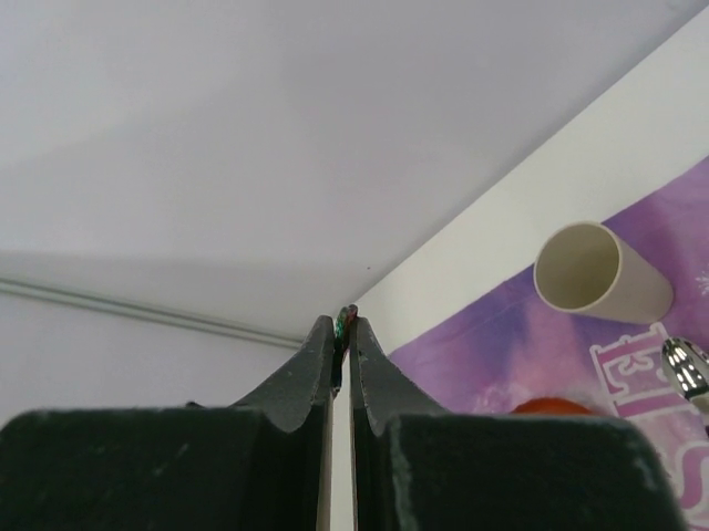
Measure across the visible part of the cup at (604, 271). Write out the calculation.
Physical size ≈ 12.9 cm
Edges: (536, 260), (667, 281)
Size in the image = √((667 − 536)² + (281 − 260)²) = 133 px
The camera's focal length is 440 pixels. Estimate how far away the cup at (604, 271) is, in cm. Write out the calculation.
Depth = focal length × physical size / size in the image = 440 × 12.9 / 133 = 42.7 cm
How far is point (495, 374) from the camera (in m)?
0.596
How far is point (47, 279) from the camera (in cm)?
83.1
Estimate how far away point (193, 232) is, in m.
0.755
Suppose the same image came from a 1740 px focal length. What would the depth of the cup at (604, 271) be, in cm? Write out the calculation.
Depth = focal length × physical size / size in the image = 1740 × 12.9 / 133 = 168.8 cm
